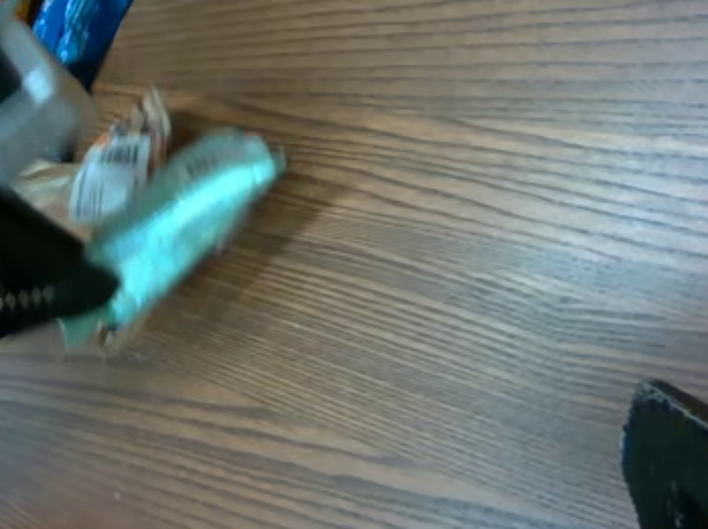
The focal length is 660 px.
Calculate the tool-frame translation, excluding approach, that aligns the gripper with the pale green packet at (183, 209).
5.2 centimetres to the left and 6.1 centimetres down.
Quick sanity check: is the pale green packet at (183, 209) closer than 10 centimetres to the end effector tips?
No.
